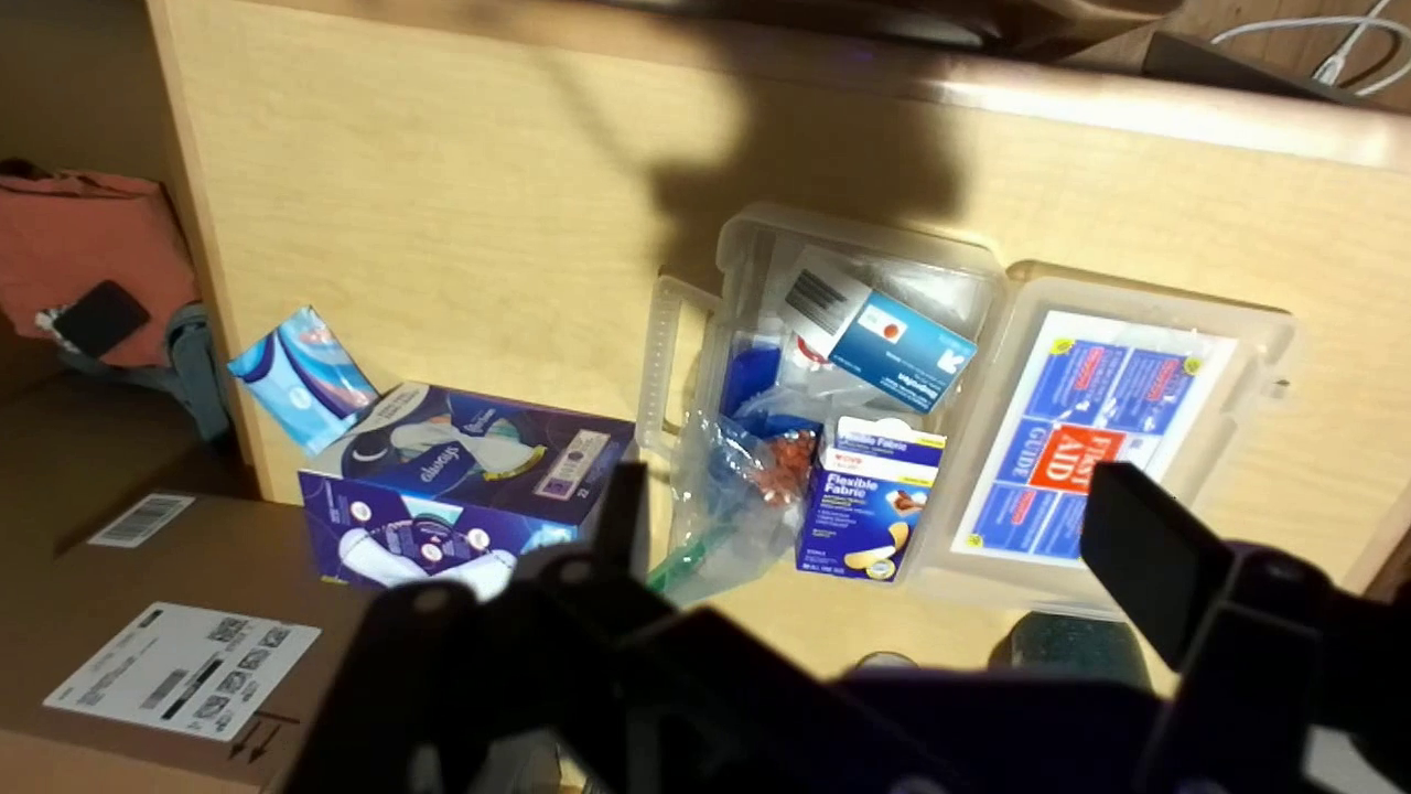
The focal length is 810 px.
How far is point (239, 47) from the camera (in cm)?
55.0
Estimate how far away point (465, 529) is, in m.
0.531
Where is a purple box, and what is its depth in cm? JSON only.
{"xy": [475, 452], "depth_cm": 57.3}
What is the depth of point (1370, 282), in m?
0.469
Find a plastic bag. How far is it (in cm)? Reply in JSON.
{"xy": [734, 506], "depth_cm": 55.3}
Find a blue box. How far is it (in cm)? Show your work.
Location: (865, 514)
Edge pixels: (808, 484), (922, 516)
Apparent size = √((922 − 808)² + (516 − 484)²) = 118 px
Physical size ≈ 8.1 cm
Depth = focal length × physical size ÷ apparent size = 810 × 8.1 ÷ 118 = 55.6 cm
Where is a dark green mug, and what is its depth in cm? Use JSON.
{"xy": [1074, 645], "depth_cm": 61.2}
